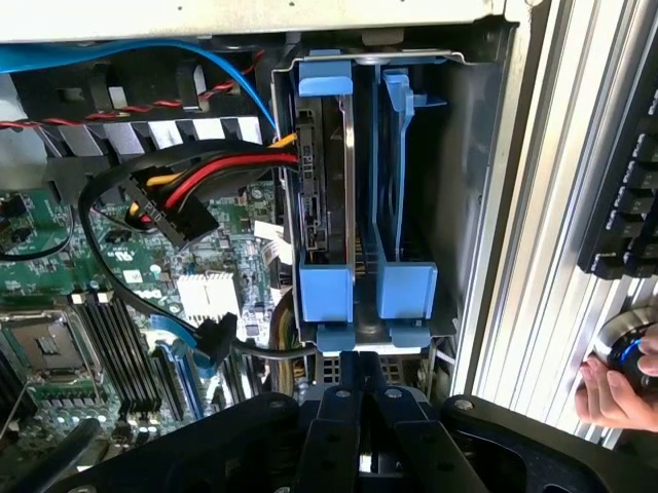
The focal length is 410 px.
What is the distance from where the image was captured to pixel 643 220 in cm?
29.4

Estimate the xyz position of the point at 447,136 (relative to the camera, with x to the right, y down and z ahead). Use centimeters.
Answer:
(5.2, -5.0, 17.7)

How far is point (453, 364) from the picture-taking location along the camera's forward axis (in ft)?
0.603

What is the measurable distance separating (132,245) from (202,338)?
8.73 inches

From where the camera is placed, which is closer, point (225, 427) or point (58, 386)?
point (225, 427)

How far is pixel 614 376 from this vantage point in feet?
1.256

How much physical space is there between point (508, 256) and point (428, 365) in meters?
0.182

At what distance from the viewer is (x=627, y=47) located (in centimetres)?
26.8

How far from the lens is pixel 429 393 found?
214mm

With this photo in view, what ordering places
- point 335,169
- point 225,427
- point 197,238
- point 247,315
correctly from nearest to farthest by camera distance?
1. point 225,427
2. point 197,238
3. point 335,169
4. point 247,315

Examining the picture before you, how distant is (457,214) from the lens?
176 mm

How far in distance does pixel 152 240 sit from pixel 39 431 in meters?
0.284

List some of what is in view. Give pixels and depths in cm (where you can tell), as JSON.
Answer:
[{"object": "disk", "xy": [327, 180], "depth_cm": 14.7}, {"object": "power cable", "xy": [218, 165]}, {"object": "drive cage", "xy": [468, 154], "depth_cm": 16.4}]

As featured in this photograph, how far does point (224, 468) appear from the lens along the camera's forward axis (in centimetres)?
8.9

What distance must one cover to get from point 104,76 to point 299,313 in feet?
0.421

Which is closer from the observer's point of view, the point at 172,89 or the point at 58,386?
the point at 172,89

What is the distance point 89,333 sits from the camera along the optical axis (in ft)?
1.153

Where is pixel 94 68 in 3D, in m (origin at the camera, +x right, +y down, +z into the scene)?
(-0.099, -0.077, 0.169)
